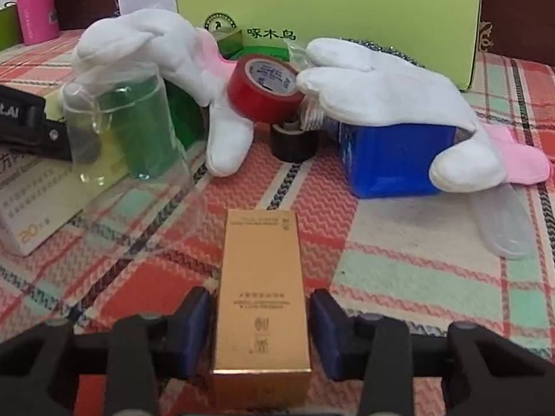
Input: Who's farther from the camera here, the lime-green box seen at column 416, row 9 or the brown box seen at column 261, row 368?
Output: The lime-green box.
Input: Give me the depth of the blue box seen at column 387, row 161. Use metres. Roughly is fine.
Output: 0.21 m.
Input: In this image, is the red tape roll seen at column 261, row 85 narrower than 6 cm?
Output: Yes.
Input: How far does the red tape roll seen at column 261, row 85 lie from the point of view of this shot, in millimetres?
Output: 249 mm.
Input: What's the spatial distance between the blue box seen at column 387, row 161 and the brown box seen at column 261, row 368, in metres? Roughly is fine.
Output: 0.14 m.
